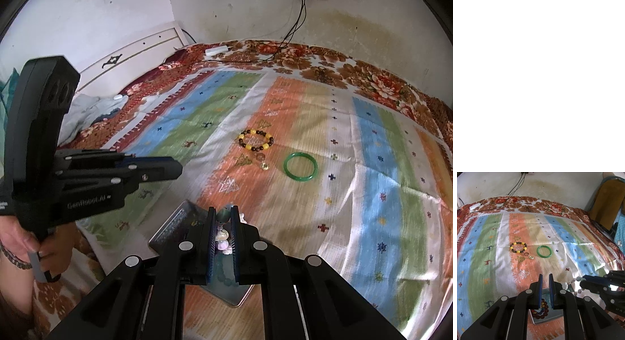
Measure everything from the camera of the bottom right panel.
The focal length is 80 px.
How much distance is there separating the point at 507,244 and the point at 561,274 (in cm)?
28.7

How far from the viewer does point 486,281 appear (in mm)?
215

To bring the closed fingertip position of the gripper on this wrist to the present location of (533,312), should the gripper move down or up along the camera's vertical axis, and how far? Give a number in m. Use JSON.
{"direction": "down", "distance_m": 0.130}

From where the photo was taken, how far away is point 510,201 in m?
0.700

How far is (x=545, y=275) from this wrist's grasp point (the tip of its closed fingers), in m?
0.175

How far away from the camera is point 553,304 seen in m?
0.064

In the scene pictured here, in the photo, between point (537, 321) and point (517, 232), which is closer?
point (537, 321)

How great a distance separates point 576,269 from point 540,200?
92.6cm

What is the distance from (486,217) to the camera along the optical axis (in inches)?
18.48

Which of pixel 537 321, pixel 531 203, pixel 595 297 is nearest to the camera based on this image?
pixel 537 321

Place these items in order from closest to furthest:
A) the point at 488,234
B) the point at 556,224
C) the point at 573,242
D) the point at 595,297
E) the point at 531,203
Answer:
the point at 595,297 < the point at 488,234 < the point at 573,242 < the point at 556,224 < the point at 531,203

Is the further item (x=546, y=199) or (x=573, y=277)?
(x=546, y=199)

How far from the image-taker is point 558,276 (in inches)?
12.22

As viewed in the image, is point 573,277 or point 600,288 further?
point 573,277

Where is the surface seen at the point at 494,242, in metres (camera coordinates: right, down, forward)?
(-0.226, -0.064, 0.338)

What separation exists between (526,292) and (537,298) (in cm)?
1.3

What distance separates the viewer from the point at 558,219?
736 millimetres

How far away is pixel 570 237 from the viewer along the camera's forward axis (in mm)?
543

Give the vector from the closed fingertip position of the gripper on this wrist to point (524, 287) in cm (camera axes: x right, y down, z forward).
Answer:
(-6.4, 7.0, 12.0)

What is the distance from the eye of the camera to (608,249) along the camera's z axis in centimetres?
64.4

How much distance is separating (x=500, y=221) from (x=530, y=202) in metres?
0.536

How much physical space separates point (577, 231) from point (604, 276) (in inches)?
25.93

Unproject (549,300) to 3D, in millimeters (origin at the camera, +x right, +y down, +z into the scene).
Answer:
(25, 147, 236)

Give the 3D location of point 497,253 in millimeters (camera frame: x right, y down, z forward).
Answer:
(-191, -12, 306)

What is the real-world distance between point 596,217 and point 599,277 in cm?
127.8

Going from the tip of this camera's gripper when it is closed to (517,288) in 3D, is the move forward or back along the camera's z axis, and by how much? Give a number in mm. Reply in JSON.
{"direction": "forward", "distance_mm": 111}

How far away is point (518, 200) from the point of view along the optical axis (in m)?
0.739
